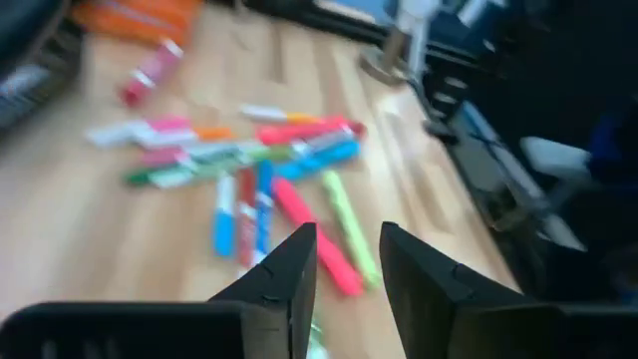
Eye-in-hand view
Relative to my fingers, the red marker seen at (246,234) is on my left.
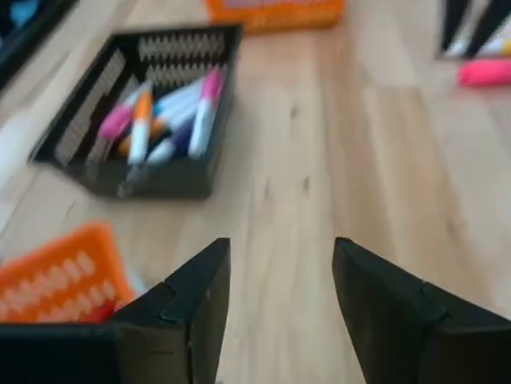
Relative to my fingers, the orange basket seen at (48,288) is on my left.
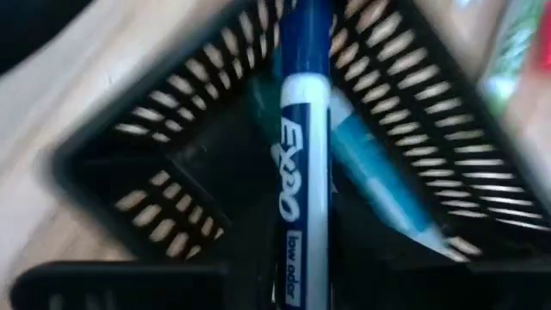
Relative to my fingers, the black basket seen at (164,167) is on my left.
